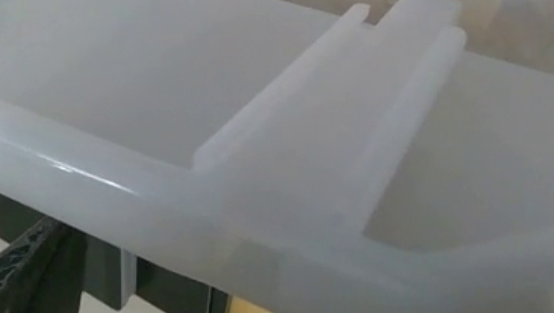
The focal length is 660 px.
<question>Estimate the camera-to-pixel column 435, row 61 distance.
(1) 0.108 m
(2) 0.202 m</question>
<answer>1</answer>
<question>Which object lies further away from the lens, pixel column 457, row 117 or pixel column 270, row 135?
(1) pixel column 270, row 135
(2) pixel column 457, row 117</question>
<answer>2</answer>
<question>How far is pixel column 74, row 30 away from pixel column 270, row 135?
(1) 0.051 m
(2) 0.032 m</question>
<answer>1</answer>
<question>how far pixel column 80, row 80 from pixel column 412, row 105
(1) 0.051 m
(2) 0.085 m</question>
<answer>1</answer>
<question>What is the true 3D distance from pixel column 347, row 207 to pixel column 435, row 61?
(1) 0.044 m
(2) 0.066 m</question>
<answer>1</answer>
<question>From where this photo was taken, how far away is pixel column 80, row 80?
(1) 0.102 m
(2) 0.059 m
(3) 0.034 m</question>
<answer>1</answer>
